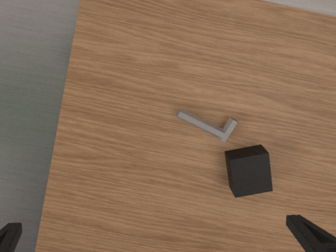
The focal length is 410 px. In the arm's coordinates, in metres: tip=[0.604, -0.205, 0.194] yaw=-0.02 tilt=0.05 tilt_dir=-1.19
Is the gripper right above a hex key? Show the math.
Hex key: pixel (208, 126)
Where the gripper would land: (132, 99)
Gap right in the picture ≈ 0.062 m
Gap up in the picture ≈ -0.023 m
Picture right, in the arm's axes = (cos(yaw), sin(yaw)) = (cos(-0.02), sin(-0.02)) = (1.000, -0.020)
Picture up, in the arm's axes = (-sin(yaw), cos(yaw)) = (0.020, 1.000)
Move = gap right × picture right + gap up × picture up = 0.062 × (1.000, -0.020) + (-0.023) × (0.020, 1.000) = (0.062, -0.024) m
Goal = tip + move = (0.604, -0.205) + (0.062, -0.024) = (0.666, -0.229) m
Distance to move = √(0.062² + (-0.024)²) = 0.066 m
Lined up (within 0.02 m)? 0.066 ≥ 0.02, so no
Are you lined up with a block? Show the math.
Block: pixel (249, 170)
Where the gripper would land: (132, 99)
Gap right in the picture ≈ 0.095 m
Gap up in the picture ≈ -0.060 m
Picture right, in the arm's axes = (cos(yaw), sin(yaw)) = (cos(-0.02), sin(-0.02)) = (1.000, -0.020)
Picture up, in the arm's axes = (-sin(yaw), cos(yaw)) = (0.020, 1.000)
Move = gap right × picture right + gap up × picture up = 0.095 × (1.000, -0.020) + (-0.060) × (0.020, 1.000) = (0.094, -0.062) m
Goal = tip + move = (0.604, -0.205) + (0.094, -0.062) = (0.698, -0.267) m
Distance to move = √(0.094² + (-0.062)²) = 0.113 m
Lined up (within 0.02 m)? 0.113 ≥ 0.02, so no
